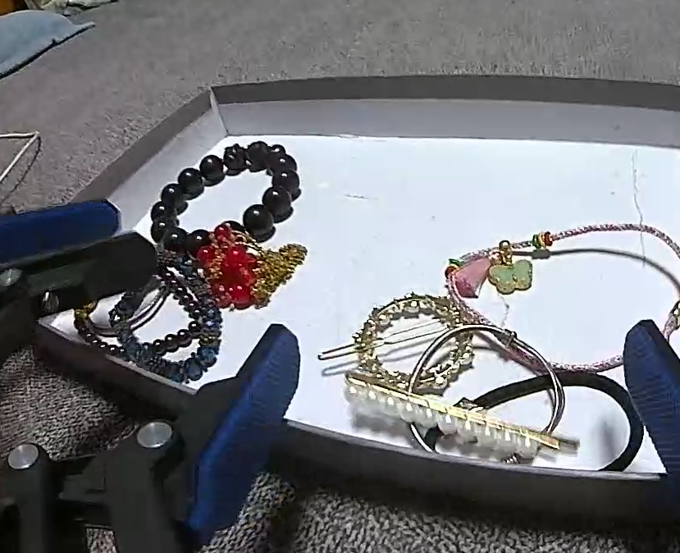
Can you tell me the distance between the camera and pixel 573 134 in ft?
0.739

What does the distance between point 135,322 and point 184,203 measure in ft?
0.270

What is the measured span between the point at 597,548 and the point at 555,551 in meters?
0.011

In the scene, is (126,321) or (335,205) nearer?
(126,321)

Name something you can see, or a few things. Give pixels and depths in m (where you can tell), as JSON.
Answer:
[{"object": "black bead bracelet", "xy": [253, 156]}, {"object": "red bead ornament", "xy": [229, 267], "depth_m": 0.203}, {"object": "white cable", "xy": [11, 166]}, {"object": "black hair tie", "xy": [636, 427]}, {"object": "pink cord bracelet", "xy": [668, 256]}, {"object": "pearl bar clip", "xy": [429, 416], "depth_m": 0.142}]

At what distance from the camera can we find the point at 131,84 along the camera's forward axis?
17.73 inches

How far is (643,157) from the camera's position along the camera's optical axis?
20.5cm

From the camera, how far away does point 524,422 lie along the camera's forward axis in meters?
0.136

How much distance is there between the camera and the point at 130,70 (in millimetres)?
491

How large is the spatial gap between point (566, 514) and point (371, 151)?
207mm

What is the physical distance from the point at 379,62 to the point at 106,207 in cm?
25.7

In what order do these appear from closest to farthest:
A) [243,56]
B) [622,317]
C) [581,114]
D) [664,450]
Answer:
1. [664,450]
2. [622,317]
3. [581,114]
4. [243,56]

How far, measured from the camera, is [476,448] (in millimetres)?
135

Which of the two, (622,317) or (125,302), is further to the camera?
(125,302)

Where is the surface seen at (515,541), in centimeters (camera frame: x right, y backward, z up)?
(4.0, -11.2, -7.0)

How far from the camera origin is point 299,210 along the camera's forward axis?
24.2 centimetres

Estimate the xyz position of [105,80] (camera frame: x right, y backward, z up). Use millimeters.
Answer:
(-270, -487, 198)

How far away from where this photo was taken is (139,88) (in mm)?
438
